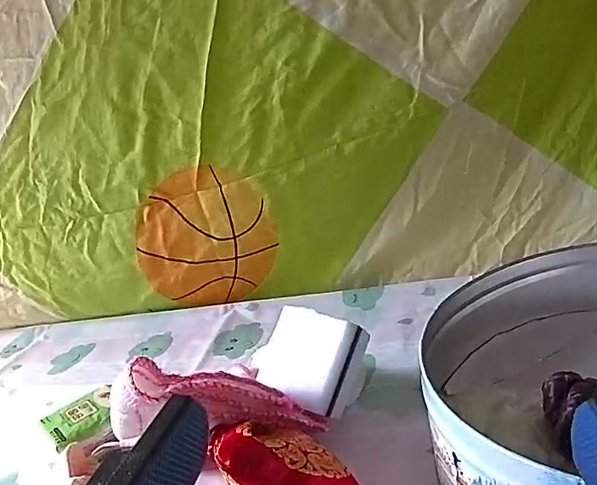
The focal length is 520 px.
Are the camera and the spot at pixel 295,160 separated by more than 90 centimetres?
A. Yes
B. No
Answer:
B. No
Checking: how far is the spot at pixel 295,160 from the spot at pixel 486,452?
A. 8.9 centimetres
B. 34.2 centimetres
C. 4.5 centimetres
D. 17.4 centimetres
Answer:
B. 34.2 centimetres
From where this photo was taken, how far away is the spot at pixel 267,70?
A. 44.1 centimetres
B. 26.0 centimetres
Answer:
A. 44.1 centimetres
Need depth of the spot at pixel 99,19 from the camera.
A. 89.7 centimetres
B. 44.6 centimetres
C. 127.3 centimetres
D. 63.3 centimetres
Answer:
B. 44.6 centimetres
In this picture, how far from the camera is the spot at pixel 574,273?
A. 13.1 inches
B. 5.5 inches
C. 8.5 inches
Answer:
A. 13.1 inches
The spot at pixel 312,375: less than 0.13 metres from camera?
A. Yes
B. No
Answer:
B. No
